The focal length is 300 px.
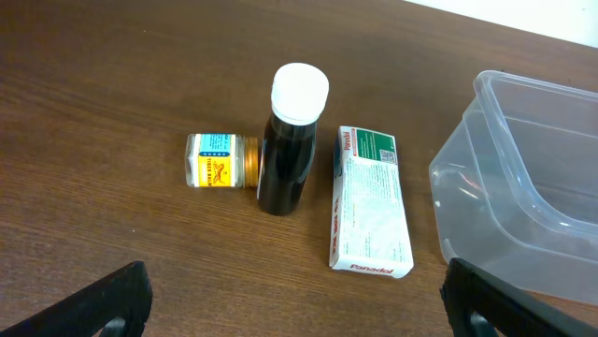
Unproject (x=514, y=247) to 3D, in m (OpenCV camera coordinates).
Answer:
(0.130, 0.047, 0.182)

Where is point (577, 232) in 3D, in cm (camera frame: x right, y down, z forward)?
(14.2, 3.2, 15.3)

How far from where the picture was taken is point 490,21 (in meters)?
0.54

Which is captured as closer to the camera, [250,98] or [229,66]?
[250,98]

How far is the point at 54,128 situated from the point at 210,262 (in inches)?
6.92

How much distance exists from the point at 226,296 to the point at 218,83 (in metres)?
0.21

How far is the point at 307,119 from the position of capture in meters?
0.16

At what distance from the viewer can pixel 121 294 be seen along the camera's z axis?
80mm

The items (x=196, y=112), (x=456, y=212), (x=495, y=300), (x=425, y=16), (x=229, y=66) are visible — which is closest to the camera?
(x=495, y=300)

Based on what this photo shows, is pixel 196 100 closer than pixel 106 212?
No

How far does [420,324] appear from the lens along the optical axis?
8.05 inches

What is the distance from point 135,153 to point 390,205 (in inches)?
8.12

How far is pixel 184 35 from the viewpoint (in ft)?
1.17

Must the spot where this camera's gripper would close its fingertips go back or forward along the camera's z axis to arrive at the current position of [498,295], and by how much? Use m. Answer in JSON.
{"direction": "back", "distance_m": 0.025}

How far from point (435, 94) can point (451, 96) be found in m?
0.02

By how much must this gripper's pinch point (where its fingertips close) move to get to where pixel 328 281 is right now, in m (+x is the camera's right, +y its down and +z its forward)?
(0.021, 0.044, 0.116)

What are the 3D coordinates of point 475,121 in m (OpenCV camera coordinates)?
(0.136, -0.037, 0.233)

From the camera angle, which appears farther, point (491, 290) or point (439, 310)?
point (439, 310)

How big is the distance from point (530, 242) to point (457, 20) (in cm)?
48.6

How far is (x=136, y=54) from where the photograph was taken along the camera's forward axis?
0.32m

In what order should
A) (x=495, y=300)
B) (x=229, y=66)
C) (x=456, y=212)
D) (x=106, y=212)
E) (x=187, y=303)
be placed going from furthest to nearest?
1. (x=229, y=66)
2. (x=456, y=212)
3. (x=106, y=212)
4. (x=187, y=303)
5. (x=495, y=300)

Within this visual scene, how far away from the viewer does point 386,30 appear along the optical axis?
1.490 feet

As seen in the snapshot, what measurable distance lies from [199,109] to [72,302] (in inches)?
9.50

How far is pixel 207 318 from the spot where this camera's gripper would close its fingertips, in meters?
0.12

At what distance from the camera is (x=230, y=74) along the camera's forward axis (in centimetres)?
32.8

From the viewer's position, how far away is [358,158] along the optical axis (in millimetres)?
245

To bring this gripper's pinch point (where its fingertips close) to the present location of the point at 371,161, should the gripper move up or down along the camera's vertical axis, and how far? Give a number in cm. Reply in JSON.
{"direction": "up", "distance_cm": 4.0}
